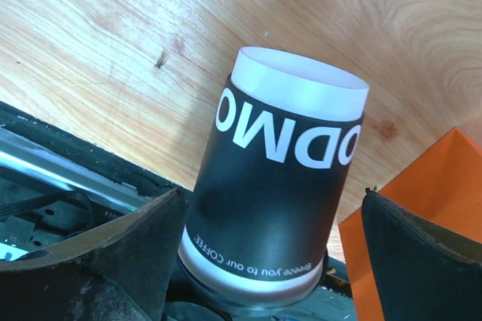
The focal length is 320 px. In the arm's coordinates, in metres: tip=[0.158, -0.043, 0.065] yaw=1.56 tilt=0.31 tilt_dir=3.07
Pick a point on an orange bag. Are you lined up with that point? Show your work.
Orange bag: at (465, 199)
Where the gripper would land: (273, 195)
Offset right in the picture ≈ 0.102 m
Offset up in the picture ≈ -0.011 m
Picture right, in the arm's axes = (cos(yaw), sin(yaw)) = (cos(1.56), sin(1.56)) = (0.011, 1.000)
Picture up, in the arm's axes = (-sin(yaw), cos(yaw)) = (-1.000, 0.011)
Move = offset right × picture right + offset up × picture up = 0.102 × (0.011, 1.000) + (-0.011) × (-1.000, 0.011) = (0.012, 0.102) m
Target = tip + move = (0.158, -0.043) + (0.012, 0.102) = (0.170, 0.059) m
Distance to move = √(0.012² + 0.102²) = 0.103 m
Lined up (within 0.02 m)? 0.103 ≥ 0.02, so no
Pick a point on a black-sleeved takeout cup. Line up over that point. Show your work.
Black-sleeved takeout cup: at (282, 163)
Where the gripper would land: (273, 195)
Offset right in the picture ≈ 0.003 m
Offset up in the picture ≈ 0.026 m
Picture right, in the arm's axes = (cos(yaw), sin(yaw)) = (cos(1.56), sin(1.56)) = (0.011, 1.000)
Picture up, in the arm's axes = (-sin(yaw), cos(yaw)) = (-1.000, 0.011)
Move = offset right × picture right + offset up × picture up = 0.003 × (0.011, 1.000) + 0.026 × (-1.000, 0.011) = (-0.026, 0.003) m
Target = tip + move = (0.158, -0.043) + (-0.026, 0.003) = (0.132, -0.040) m
Distance to move = √((-0.026)² + 0.003²) = 0.026 m
Already lined up (within 0.02 m)? 0.026 ≥ 0.02, so no
